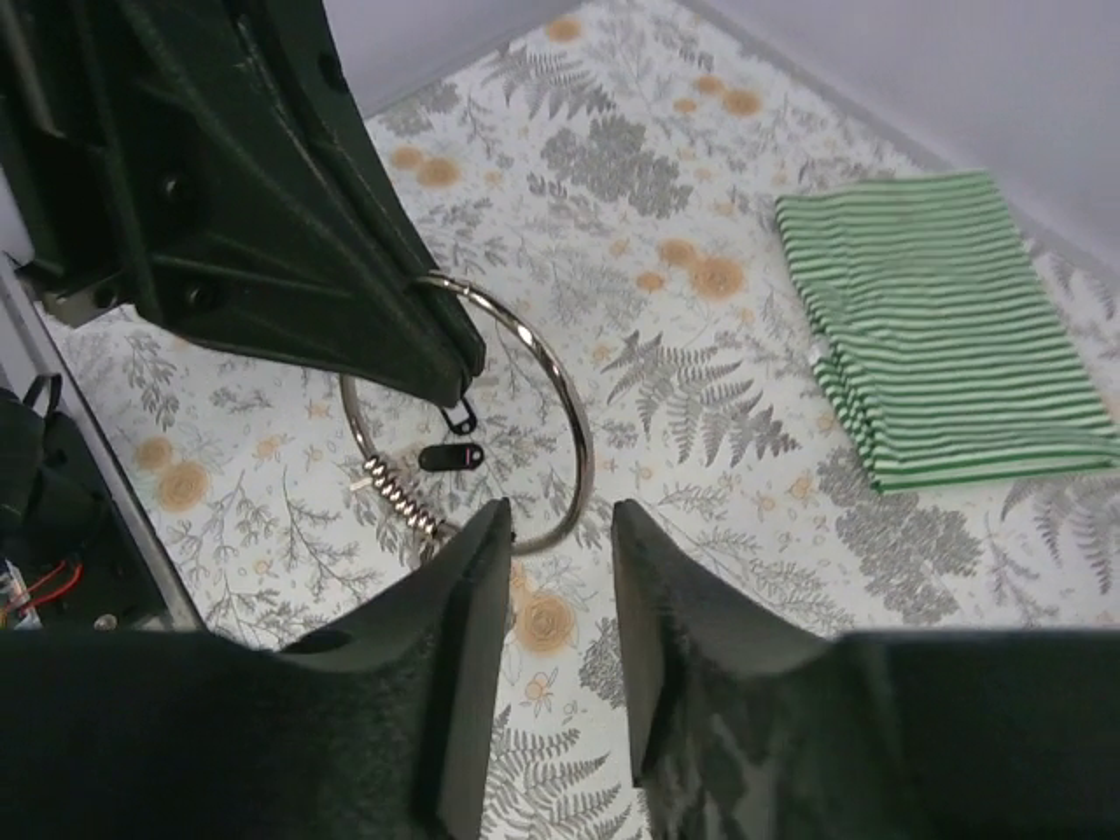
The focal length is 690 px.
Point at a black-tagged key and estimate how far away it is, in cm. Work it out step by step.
Position in the image: (448, 455)
Edges: (418, 459), (483, 455)
Size in pixels = √((483 − 418)² + (459 − 455)²) = 65 px
Real size ≈ 4.8 cm
Distance from the camera = focal length × real size / size in pixels = 690 × 4.8 / 65 = 51.0 cm
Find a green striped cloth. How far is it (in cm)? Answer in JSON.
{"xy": [947, 366], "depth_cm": 51.3}
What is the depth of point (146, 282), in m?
0.166
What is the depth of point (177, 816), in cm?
3.5
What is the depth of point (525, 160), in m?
0.646
